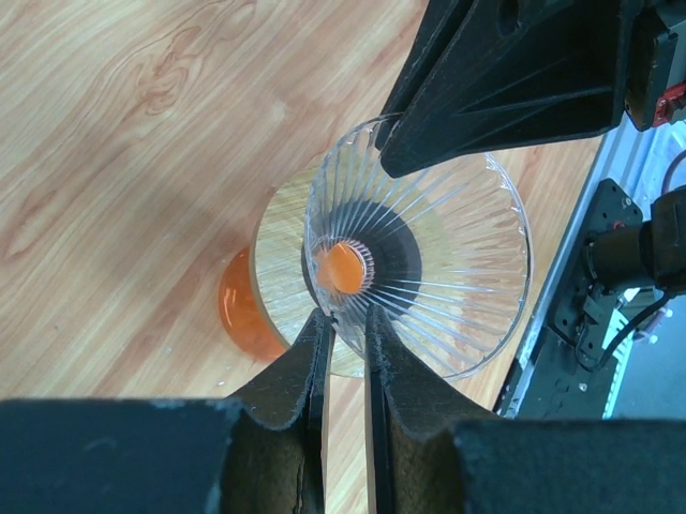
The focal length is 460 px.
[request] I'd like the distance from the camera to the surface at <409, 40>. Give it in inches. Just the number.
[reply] 17.2
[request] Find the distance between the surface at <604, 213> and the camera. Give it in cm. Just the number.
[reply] 49.7
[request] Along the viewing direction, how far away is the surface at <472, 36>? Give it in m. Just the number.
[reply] 0.120
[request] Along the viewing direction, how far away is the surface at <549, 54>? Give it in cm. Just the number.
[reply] 13.1
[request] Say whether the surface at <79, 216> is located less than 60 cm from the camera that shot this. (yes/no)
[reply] Yes.
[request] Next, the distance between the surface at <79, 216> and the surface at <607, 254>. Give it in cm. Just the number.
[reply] 45.3
